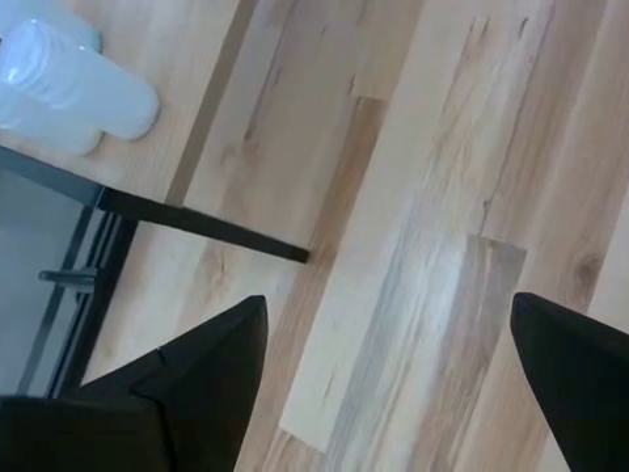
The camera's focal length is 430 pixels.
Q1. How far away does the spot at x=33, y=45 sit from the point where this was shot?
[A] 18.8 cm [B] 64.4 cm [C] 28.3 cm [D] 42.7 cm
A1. [A] 18.8 cm

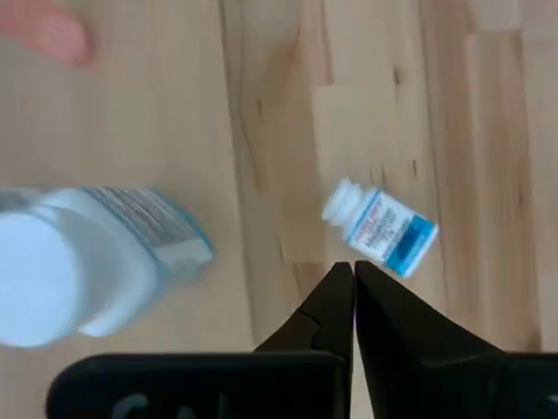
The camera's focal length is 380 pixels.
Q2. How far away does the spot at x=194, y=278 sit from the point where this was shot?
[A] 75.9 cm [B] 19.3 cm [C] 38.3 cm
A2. [B] 19.3 cm

